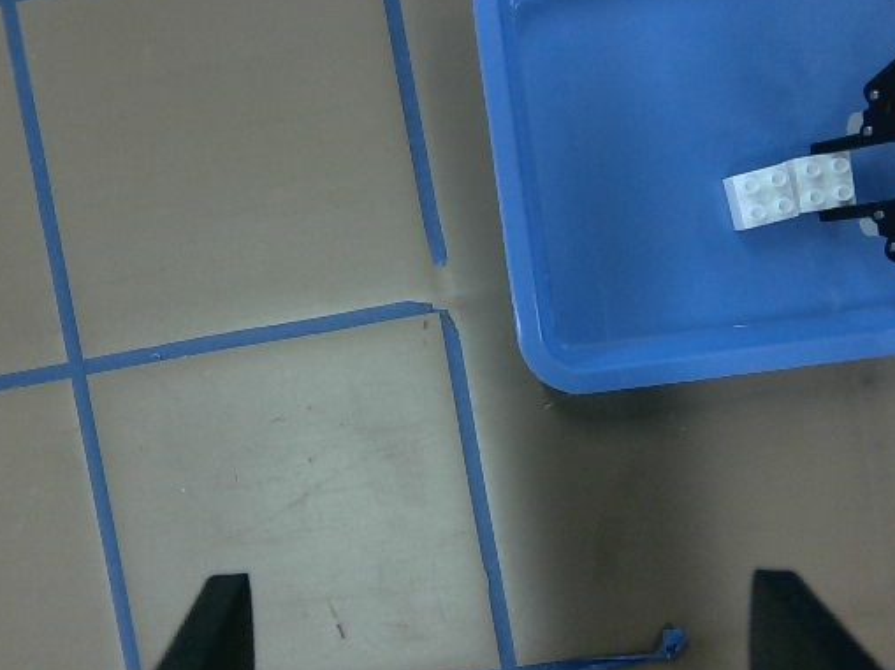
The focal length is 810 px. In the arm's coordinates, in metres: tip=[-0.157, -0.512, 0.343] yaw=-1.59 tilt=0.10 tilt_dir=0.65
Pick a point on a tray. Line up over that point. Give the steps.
Tray: pixel (509, 215)
Where the gripper would land: (496, 362)
Offset right in the image ≈ 0.007 m
Offset up in the image ≈ 0.090 m
Image right, in the arm's axes = (cos(yaw), sin(yaw)) = (cos(-1.59), sin(-1.59)) = (-0.019, -1.000)
Image up, in the arm's axes = (-sin(yaw), cos(yaw)) = (1.000, -0.019)
Move = offset right × image right + offset up × image up = 0.007 × (-0.019, -1.000) + 0.090 × (1.000, -0.019) = (0.090, -0.009) m
Goal = tip + move = (-0.157, -0.512) + (0.090, -0.009) = (-0.067, -0.521) m
Distance to move = √(0.090² + (-0.009)²) = 0.090 m
Already lined up (within 0.02 m)? 0.090 ≥ 0.02, so no
